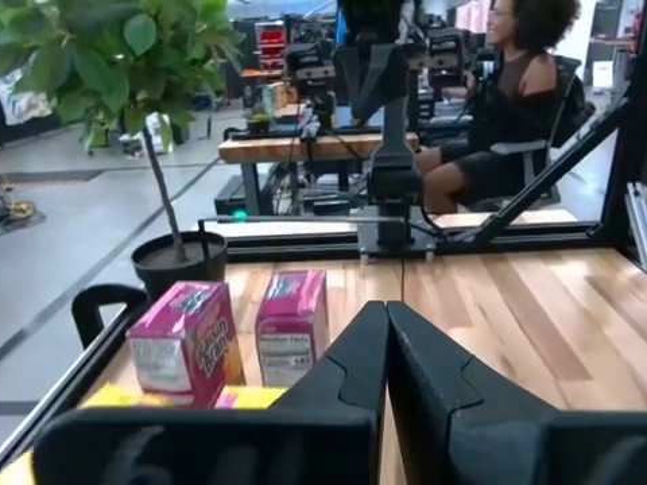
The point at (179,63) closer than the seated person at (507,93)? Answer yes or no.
Yes
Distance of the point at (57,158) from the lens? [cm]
Approximately 544.3 cm.
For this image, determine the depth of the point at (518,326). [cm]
53.0 cm or so.
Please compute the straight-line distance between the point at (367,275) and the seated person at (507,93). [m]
It's about 1.519 m.
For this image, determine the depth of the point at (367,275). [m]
Maybe 0.685 m.
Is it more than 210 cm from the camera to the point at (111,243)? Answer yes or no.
Yes
